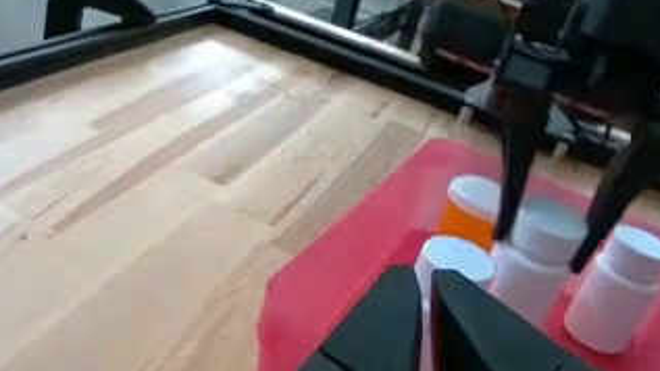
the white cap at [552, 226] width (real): 1.3 inches
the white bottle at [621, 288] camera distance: 15.2 inches
